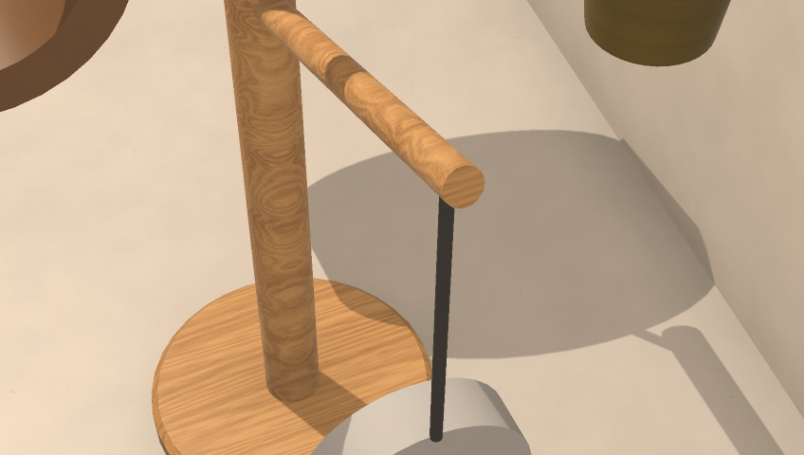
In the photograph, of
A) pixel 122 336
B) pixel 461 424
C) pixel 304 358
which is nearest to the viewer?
pixel 461 424

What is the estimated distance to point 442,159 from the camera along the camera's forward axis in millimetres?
311

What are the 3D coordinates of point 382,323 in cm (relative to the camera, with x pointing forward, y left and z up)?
(60.7, 0.9, -4.3)

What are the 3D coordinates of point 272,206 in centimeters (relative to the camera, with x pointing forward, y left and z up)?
(48.9, 4.6, 0.8)

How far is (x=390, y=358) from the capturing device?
59.4 cm

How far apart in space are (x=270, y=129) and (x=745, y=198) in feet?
0.772

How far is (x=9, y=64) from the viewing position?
0.412m

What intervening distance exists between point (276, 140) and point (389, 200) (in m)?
0.216

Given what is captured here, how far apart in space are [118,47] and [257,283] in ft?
0.905

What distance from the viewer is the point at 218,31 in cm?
76.5

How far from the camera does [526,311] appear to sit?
2.069 ft

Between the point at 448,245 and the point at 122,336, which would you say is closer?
the point at 448,245

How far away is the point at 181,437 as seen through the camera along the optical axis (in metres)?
0.566

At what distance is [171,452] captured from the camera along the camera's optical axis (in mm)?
563

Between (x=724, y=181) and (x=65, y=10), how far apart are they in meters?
0.317

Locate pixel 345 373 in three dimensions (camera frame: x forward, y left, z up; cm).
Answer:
(58.9, 2.4, -6.3)

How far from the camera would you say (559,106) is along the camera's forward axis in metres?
0.725

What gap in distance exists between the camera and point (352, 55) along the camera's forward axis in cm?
75.2

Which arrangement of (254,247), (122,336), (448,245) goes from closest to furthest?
(448,245) → (254,247) → (122,336)

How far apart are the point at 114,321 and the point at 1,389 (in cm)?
5.8

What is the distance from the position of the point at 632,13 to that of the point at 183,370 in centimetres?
25.8
